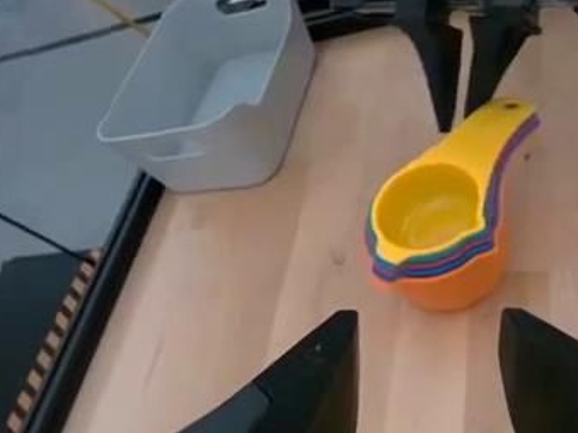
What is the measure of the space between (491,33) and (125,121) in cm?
32.0

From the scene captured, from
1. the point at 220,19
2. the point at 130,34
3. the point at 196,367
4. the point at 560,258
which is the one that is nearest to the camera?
the point at 560,258

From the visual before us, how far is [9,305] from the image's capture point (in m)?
2.12

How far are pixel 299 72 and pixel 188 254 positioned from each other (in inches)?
7.57

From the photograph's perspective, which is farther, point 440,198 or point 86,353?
point 86,353

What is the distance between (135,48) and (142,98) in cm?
247.0

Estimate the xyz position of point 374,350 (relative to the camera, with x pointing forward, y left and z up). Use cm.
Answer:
(34.2, -5.4, -8.5)

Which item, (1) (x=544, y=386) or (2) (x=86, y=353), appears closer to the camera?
(1) (x=544, y=386)

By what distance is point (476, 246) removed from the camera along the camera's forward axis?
11.19 inches

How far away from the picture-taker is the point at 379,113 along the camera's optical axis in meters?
0.47

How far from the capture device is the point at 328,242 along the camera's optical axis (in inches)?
16.23

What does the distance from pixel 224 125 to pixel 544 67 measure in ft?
0.82

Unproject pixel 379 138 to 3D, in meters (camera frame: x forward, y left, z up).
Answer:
(0.448, -0.074, 0.063)

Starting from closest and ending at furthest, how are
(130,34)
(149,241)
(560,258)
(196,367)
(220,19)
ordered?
1. (560,258)
2. (196,367)
3. (149,241)
4. (220,19)
5. (130,34)

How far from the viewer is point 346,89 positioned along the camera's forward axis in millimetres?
504

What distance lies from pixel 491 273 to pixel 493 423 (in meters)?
0.08

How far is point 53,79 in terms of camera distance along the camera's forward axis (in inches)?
120.14

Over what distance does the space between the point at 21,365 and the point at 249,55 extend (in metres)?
1.65

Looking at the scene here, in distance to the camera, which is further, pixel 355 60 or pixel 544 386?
pixel 355 60

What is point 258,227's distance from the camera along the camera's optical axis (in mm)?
458

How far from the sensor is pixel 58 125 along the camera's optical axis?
2736mm

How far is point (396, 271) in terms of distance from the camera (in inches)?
11.71

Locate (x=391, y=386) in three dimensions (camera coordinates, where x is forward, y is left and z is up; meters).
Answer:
(0.323, -0.061, -0.102)
